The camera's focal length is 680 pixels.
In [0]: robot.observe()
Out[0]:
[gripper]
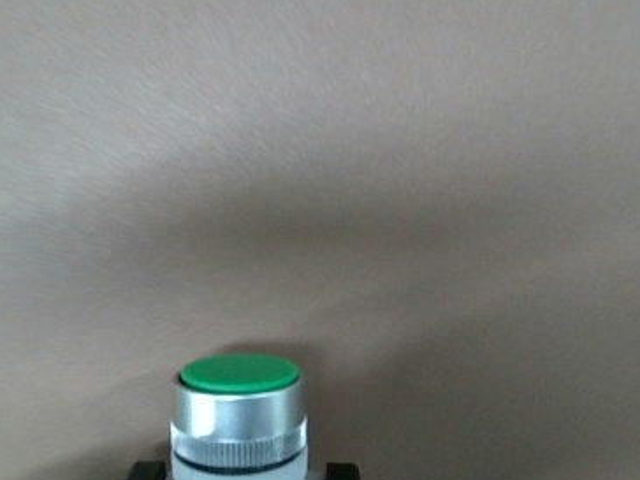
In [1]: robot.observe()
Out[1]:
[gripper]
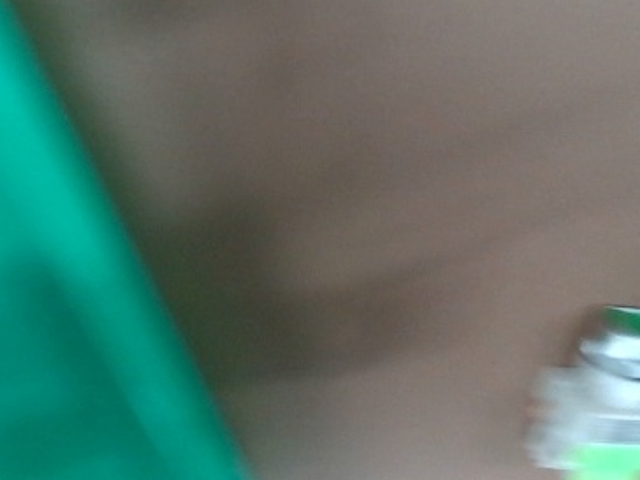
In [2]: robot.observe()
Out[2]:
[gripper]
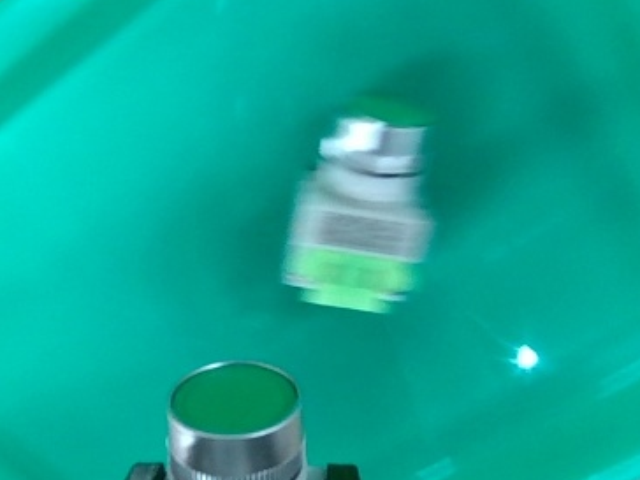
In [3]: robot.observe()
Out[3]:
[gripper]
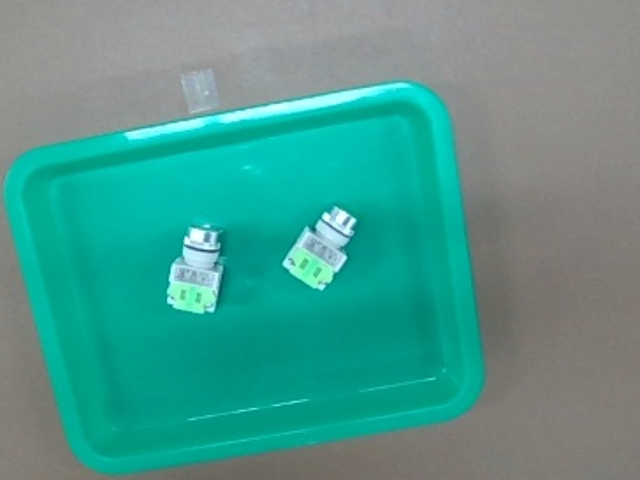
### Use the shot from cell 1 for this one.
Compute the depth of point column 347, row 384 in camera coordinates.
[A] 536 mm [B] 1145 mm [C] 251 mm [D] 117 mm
C

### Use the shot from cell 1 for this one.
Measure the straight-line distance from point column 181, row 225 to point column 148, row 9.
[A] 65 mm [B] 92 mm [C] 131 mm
A

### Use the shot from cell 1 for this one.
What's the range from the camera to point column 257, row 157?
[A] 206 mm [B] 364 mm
A

